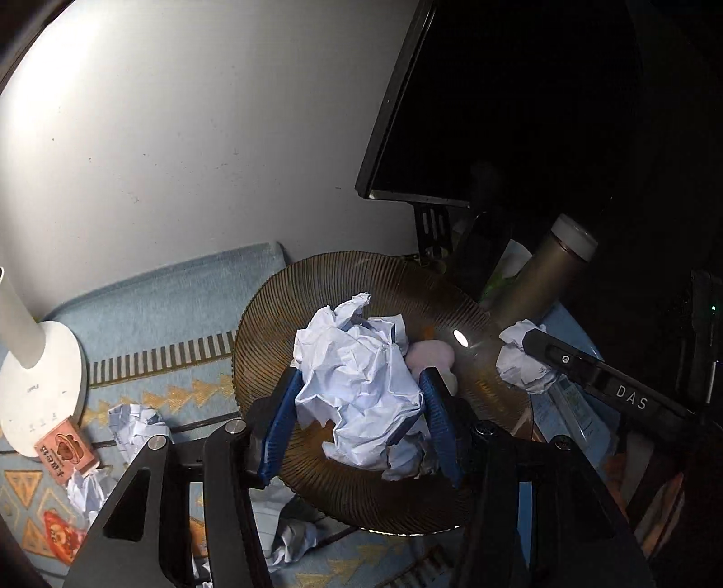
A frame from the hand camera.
(1) Estimate the camera's range to the spot at (x=409, y=328). Answer in a sentence.
Solution: Looking through the camera, the spot at (x=409, y=328) is about 32.3 cm away.
(2) Tell me if the spot at (x=358, y=385) is nearer to the camera than 5.8 cm. (yes/no)
Solution: no
(3) Depth-wise, the spot at (x=377, y=262) or the spot at (x=424, y=486): which comes first? Answer in a sentence.
Solution: Measured from the camera, the closer of the spot at (x=377, y=262) and the spot at (x=424, y=486) is the spot at (x=424, y=486).
(4) How far into the scene is the spot at (x=398, y=188), counting from the camera? Answer in a sentence.
Solution: In this image, the depth of the spot at (x=398, y=188) is roughly 19.9 cm.
(5) Which is the more distant of the spot at (x=180, y=255) and the spot at (x=292, y=74)? Answer in a sentence.
Solution: Depth comparison of the spot at (x=180, y=255) and the spot at (x=292, y=74): the farther is the spot at (x=180, y=255).
